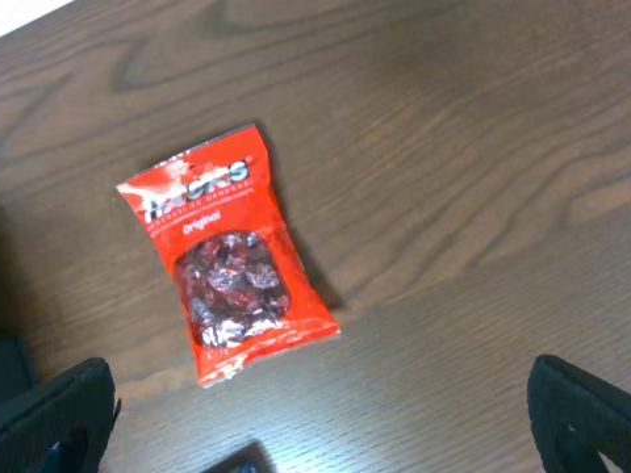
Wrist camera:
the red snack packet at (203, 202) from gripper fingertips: 9.6 inches
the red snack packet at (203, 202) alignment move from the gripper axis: left: 3.3 inches and down: 1.5 inches
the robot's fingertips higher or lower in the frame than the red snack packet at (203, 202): lower
